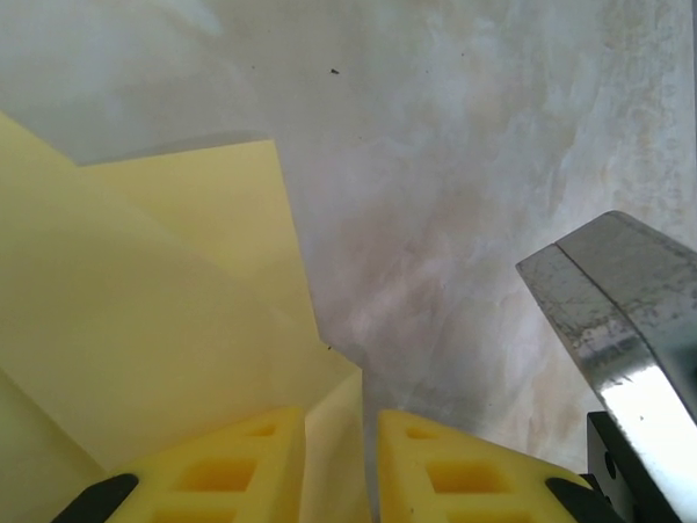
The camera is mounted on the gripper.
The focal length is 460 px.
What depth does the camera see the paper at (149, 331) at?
Approximately 81 mm.
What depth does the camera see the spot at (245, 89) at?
Approximately 98 mm.
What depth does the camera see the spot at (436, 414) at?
Approximately 154 mm.
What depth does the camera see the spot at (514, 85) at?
Approximately 180 mm.
